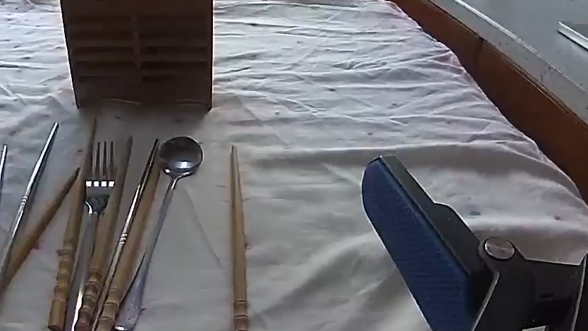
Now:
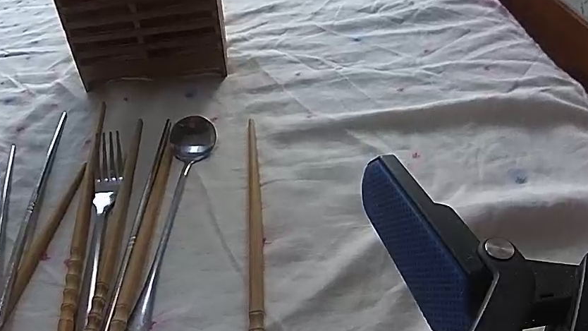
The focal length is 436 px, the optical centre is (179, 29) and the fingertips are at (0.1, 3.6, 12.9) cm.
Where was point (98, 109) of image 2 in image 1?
[89, 124]
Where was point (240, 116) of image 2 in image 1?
[223, 142]
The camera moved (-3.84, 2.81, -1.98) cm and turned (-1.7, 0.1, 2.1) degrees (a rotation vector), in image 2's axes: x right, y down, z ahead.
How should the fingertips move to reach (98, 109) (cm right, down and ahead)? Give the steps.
Same point in image 1: (89, 124)
Lens distortion: too large to triangulate
Depth: about 38.3 cm
Right of the camera: about -7.3 cm
Down from the camera: about 7.2 cm
From the fingertips = (right, down, depth) - fingertips = (-7.3, 7.2, 38.3) - (0.1, 3.6, 12.9) = (-7.4, 3.6, 25.4) cm
Between the fingers? no
